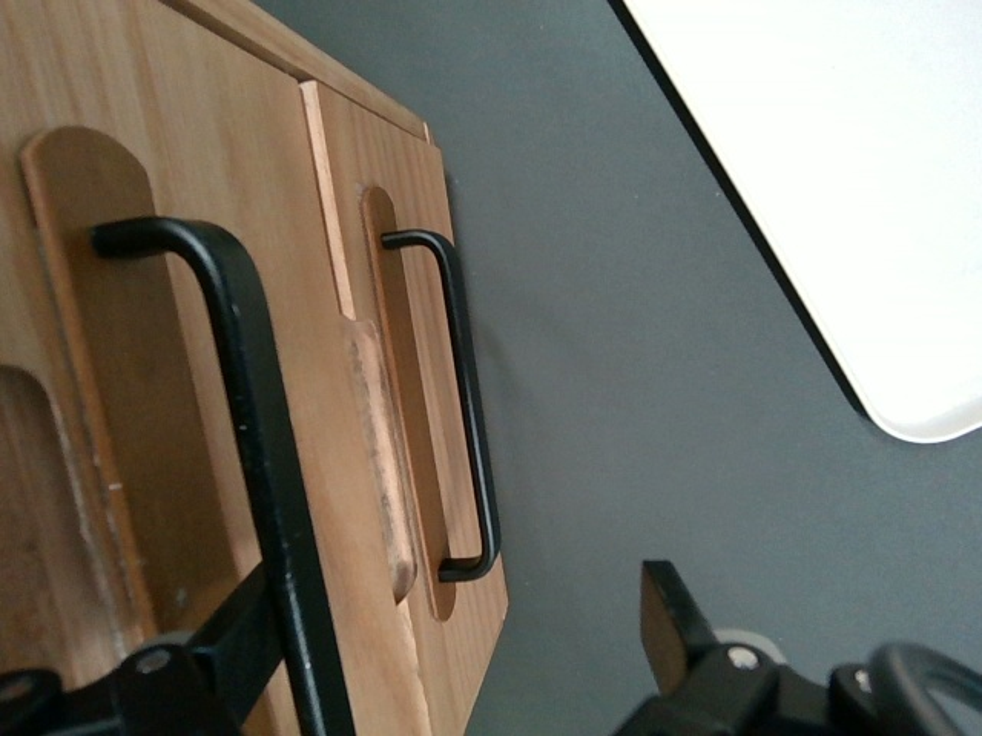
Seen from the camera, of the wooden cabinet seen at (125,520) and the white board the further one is the white board.
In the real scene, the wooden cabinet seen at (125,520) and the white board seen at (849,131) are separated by 0.38 metres, point to point.
